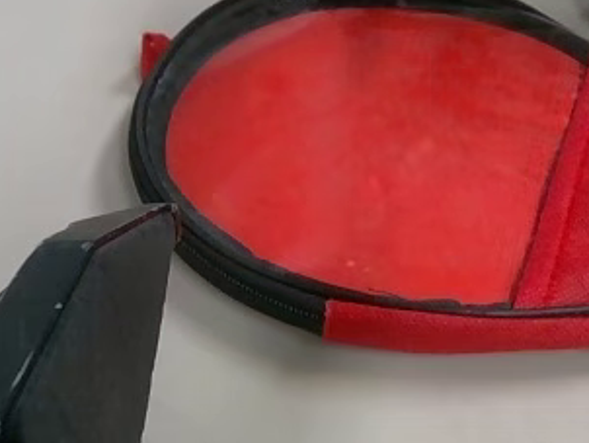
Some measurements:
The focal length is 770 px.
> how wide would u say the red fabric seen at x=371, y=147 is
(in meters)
about 0.132 meters
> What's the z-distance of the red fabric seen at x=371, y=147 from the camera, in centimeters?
about 26.8 centimeters
